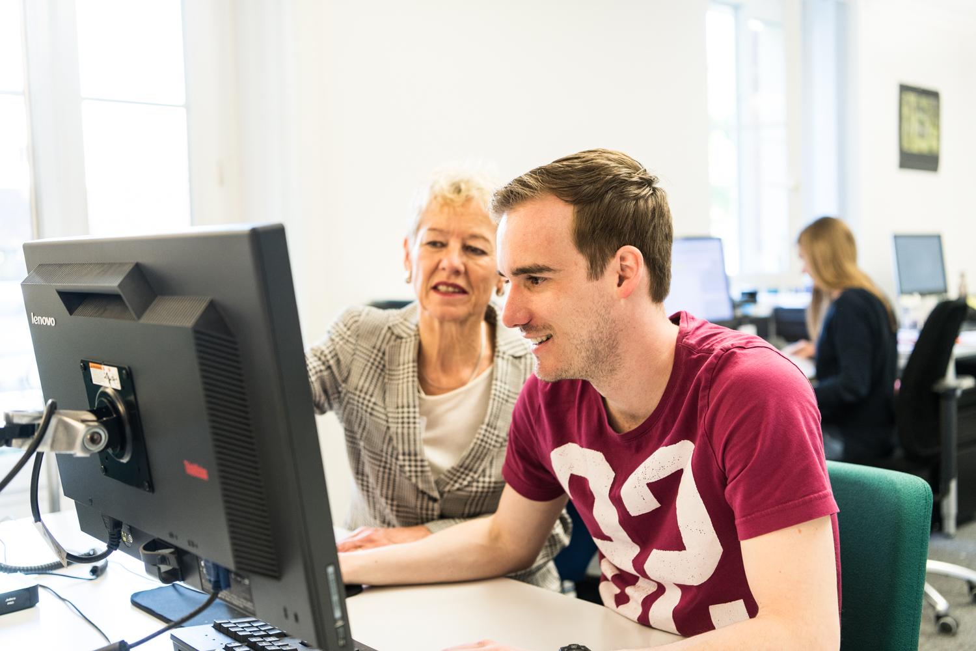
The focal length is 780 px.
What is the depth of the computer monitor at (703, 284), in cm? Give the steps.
Edge pixels: (699, 237), (699, 318)
True size ≈ 34.4 cm
Apparent size = 318 - 237 = 81 px
Distance = focal length * true size / apparent size = 780 * 34.4 / 81 = 331.3 cm
